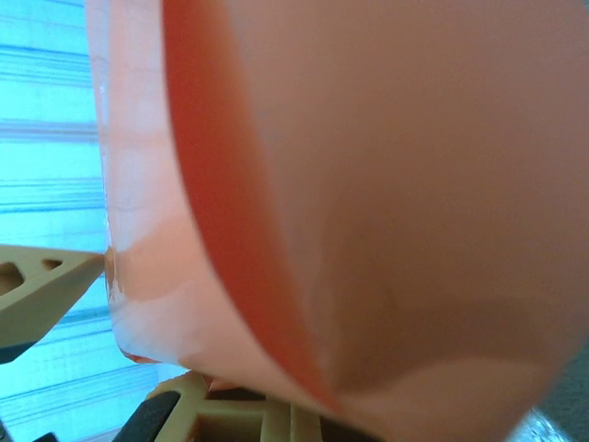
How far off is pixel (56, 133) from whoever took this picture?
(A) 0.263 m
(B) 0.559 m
B
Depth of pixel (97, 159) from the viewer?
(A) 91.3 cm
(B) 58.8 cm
B
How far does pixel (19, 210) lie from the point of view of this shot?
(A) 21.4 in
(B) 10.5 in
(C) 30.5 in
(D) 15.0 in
A
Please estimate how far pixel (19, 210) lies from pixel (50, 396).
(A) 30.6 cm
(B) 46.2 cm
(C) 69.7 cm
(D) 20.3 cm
A
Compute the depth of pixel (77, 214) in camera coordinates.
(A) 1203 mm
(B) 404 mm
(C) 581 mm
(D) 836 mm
C
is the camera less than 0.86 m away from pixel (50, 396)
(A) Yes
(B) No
A
